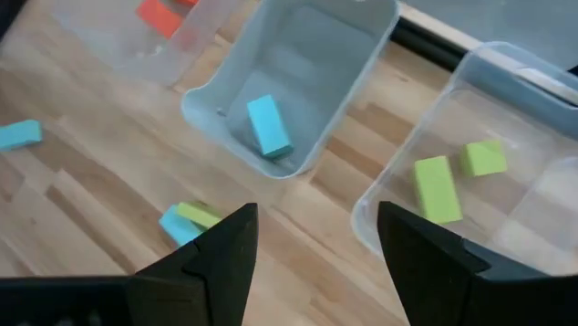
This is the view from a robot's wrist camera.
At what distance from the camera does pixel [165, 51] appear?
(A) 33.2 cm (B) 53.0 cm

A

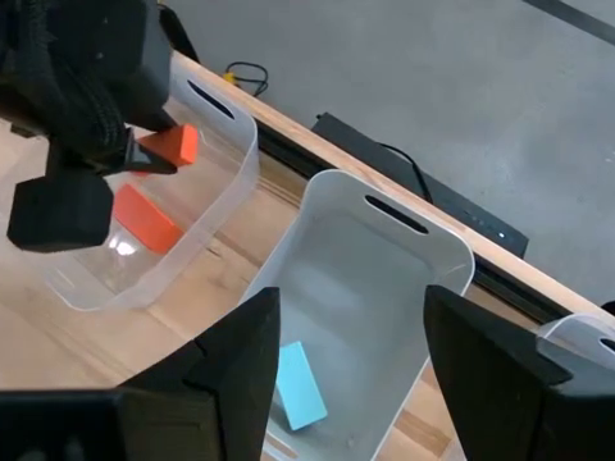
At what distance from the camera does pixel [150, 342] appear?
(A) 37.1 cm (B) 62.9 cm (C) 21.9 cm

A

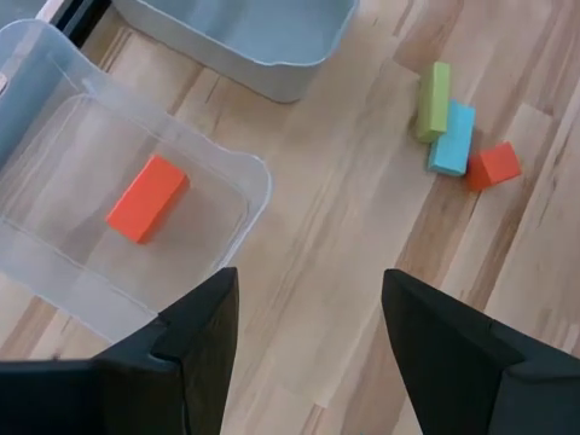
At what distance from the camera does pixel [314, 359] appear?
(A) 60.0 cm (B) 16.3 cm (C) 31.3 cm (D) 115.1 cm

C

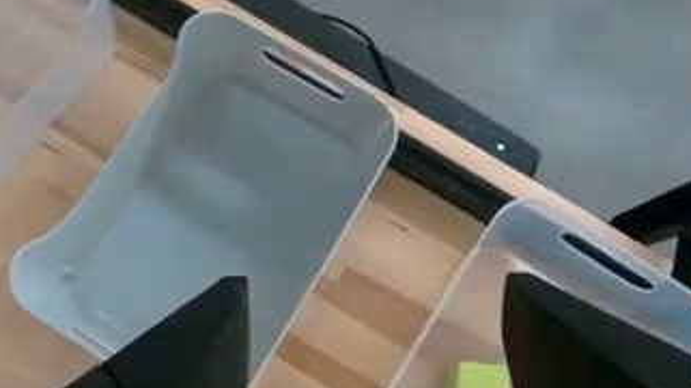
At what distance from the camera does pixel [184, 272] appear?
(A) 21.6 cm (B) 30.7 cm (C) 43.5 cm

C

